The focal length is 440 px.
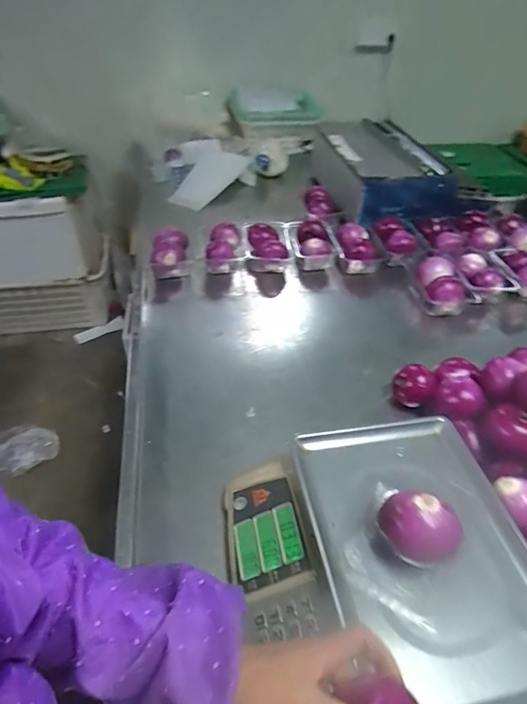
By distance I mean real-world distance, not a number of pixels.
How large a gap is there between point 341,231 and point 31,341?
1319 mm

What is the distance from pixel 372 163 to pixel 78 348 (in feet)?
4.241

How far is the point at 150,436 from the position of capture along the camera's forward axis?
2.359ft

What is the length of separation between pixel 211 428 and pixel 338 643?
476mm

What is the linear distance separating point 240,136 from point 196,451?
1.310 metres

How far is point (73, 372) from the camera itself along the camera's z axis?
1.702m

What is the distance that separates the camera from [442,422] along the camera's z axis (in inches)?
24.89

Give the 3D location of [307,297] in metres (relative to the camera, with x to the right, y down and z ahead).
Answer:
(0.104, -0.127, 1.031)

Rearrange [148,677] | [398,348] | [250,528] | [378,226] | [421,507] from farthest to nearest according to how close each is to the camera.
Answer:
[378,226] → [398,348] → [250,528] → [421,507] → [148,677]

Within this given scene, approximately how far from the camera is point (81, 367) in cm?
171.1

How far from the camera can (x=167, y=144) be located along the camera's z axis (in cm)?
151.4

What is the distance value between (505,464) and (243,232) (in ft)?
2.525

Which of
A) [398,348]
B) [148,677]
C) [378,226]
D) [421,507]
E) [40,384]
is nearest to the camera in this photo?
[148,677]

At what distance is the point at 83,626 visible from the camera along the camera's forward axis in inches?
11.67

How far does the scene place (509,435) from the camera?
632mm

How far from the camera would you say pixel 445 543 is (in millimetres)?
479

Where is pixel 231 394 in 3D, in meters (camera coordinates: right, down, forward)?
(-0.060, 0.079, 0.819)

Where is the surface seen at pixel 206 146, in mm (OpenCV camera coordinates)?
(-202, -727, 1552)

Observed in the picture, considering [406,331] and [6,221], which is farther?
[6,221]

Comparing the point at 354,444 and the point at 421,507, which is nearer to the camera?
the point at 421,507

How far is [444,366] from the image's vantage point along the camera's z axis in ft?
2.593

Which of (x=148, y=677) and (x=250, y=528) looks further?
(x=250, y=528)

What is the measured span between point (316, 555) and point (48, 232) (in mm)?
1448
